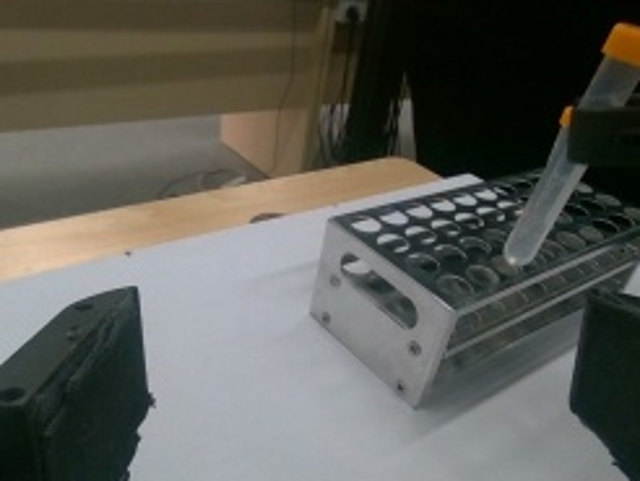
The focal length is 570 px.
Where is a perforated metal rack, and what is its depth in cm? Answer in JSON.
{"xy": [425, 305], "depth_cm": 29.7}
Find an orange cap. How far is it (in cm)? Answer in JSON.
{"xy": [636, 45], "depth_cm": 21.5}
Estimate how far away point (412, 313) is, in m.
0.324
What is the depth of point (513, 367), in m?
0.369
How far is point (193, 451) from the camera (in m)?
0.283
